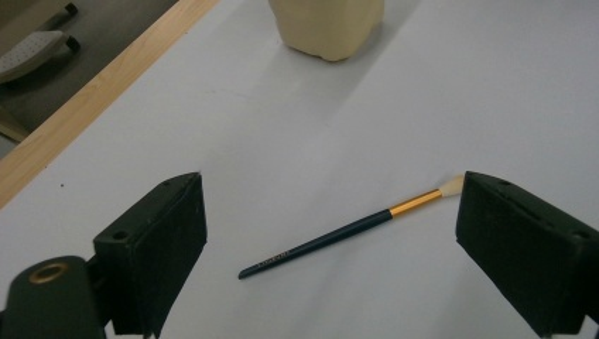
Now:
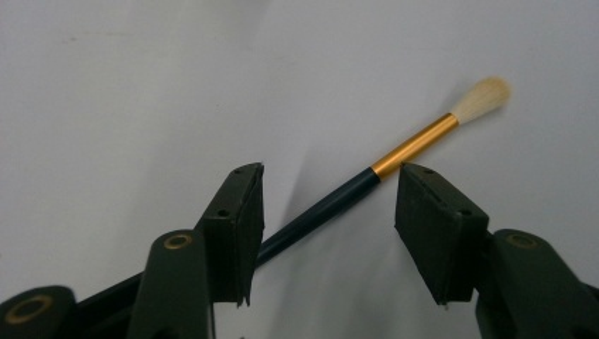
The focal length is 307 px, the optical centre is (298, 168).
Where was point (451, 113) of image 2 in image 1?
[438, 189]
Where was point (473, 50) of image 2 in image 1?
[458, 158]
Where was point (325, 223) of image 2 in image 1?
[354, 235]
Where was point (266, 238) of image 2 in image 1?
[317, 236]
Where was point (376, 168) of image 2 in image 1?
[391, 210]
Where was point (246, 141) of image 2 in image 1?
[315, 179]
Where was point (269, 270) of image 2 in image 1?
[315, 256]
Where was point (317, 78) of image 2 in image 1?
[365, 152]
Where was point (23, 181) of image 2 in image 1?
[161, 170]
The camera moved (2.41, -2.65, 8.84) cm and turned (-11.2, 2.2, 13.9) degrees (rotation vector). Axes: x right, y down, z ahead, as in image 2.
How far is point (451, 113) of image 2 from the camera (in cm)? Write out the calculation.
Same point in image 1: (438, 189)
Lens distortion: small
With the camera's turn undone = (438, 189) rotated by (11.2, -2.2, -13.9) degrees = (420, 96)
Shift in x = 420 - 451 = -31 px
Pixels from centre = 420 - 298 = 122 px
Depth = (focal length × move right - pixels from centre × move ahead) / shift = (307 × 2.41 - 122 × 8.84) / (-31) = (739.87 - 1078.48) / (-31) = -338.61 / (-31) = 10.9 cm
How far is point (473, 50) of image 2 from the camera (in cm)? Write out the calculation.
Same point in image 1: (458, 158)
Lens distortion: small
With the camera's turn undone = (458, 158) rotated by (11.2, -2.2, -13.9) degrees = (435, 60)
Shift in x = 435 - 473 = -38 px
Pixels from centre = 435 - 298 = 137 px
Depth = (focal length × move right - pixels from centre × move ahead) / shift = (307 × 2.41 - 137 × 8.84) / (-38) = (739.87 - 1211.08) / (-38) = -471.21 / (-38) = 12.4 cm
